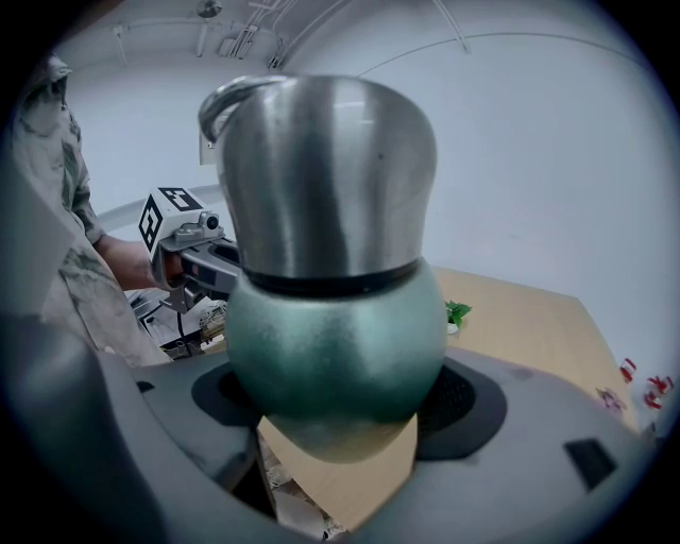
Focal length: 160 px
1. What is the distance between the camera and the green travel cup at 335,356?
6.3 centimeters.
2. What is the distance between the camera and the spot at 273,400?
6.5 centimeters.
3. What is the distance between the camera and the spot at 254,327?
6.8 centimeters.
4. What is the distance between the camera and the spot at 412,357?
6.6 centimeters.
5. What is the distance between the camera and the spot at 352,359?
6.3 centimeters.
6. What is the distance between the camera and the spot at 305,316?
6.6 centimeters.
